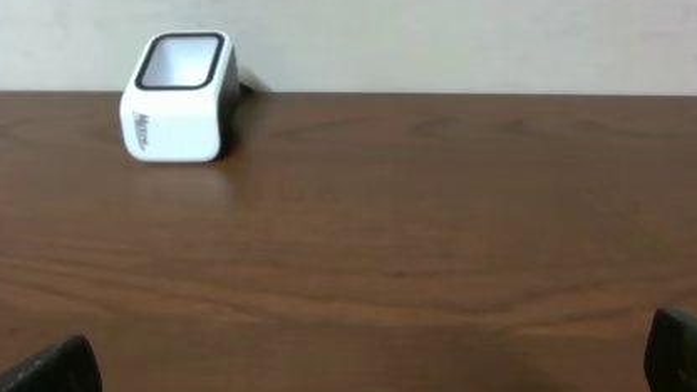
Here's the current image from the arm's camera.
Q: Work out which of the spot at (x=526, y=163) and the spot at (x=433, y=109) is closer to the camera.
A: the spot at (x=526, y=163)
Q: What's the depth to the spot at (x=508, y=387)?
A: around 0.288m
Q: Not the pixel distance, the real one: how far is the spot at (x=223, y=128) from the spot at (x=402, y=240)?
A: around 0.205m
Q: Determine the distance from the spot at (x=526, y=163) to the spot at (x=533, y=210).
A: around 0.072m
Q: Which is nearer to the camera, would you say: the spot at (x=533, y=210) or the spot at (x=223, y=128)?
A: the spot at (x=533, y=210)
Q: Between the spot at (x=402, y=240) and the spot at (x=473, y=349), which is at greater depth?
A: the spot at (x=402, y=240)
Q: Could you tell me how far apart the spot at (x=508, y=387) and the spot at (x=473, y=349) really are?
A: around 0.029m
